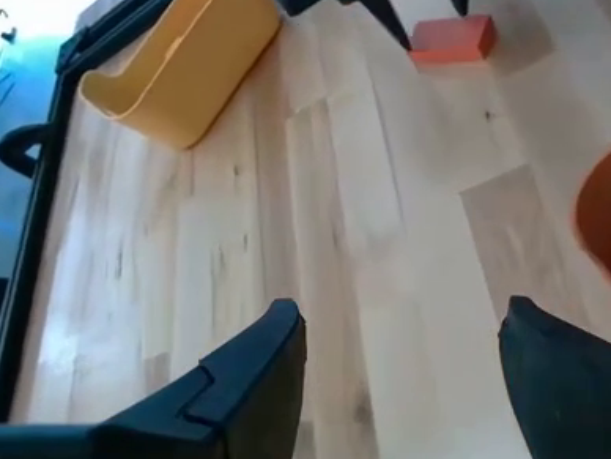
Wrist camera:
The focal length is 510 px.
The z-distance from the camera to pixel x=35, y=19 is 150.7 inches.
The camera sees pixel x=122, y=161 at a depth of 24.0 inches.
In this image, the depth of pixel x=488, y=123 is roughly 13.2 inches.
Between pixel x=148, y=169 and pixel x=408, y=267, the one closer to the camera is pixel x=408, y=267.
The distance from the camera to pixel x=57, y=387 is 19.9 inches.
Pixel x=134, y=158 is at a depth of 23.4 inches.
